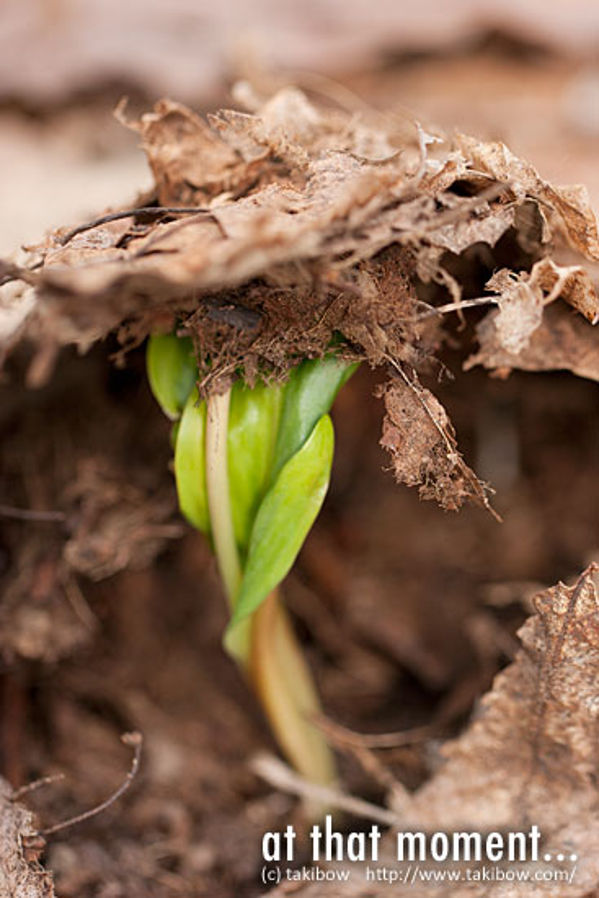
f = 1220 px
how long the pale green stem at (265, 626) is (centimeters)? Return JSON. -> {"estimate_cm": 5.0}
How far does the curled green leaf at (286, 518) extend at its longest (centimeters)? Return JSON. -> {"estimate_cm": 2.4}
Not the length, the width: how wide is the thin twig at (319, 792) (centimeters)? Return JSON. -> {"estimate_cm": 0.2}
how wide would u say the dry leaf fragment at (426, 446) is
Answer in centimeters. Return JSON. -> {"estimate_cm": 0.6}
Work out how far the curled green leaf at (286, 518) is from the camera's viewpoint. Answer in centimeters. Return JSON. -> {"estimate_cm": 12.0}
